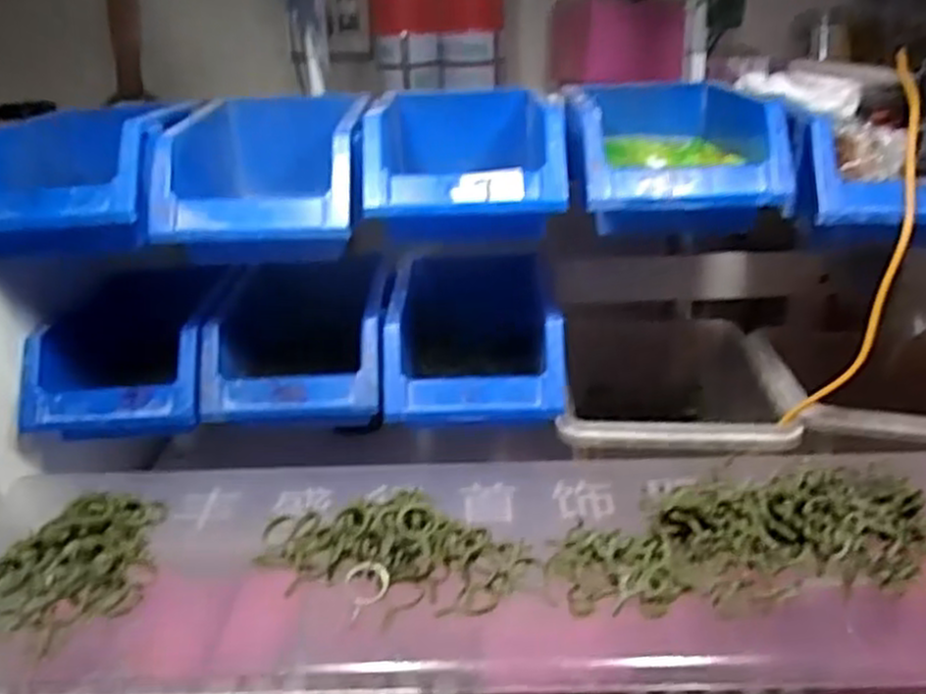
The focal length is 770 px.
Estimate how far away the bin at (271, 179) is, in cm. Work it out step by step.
Endpoints: (147, 179), (352, 179)
Actual size ~ 14.6 cm
Apparent size = 352 - 147 = 205 px
Distance = focal length * actual size / apparent size = 770 * 14.6 / 205 = 54.8 cm
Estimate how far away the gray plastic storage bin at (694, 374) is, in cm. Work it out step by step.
Endpoints: (555, 419), (804, 430)
Actual size ~ 19.6 cm
Apparent size = sqrt((804 - 555)**2 + (430 - 419)**2) = 249 px
Distance = focal length * actual size / apparent size = 770 * 19.6 / 249 = 60.6 cm
